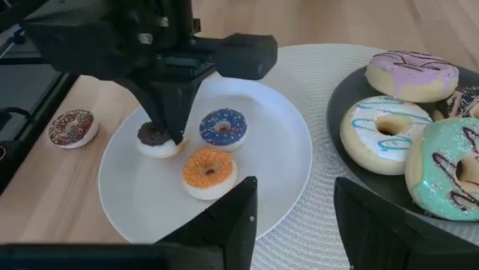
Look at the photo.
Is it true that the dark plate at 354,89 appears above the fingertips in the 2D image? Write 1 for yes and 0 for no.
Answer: 1
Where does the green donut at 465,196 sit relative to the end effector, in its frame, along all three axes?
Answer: 0.132 metres to the right / 0.044 metres down / 0.075 metres forward
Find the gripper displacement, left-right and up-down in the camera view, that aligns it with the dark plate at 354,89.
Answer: 0.078 metres to the right / 0.015 metres up
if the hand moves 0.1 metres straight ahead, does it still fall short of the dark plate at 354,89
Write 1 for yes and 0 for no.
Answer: 1
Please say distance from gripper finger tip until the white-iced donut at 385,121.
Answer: Around 0.178 metres
